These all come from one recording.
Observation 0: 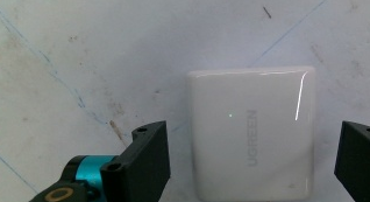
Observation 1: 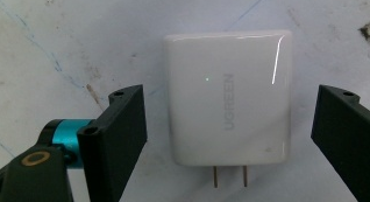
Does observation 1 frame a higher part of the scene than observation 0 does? No
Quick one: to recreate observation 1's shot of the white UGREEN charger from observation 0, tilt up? No
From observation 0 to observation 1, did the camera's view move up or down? Down
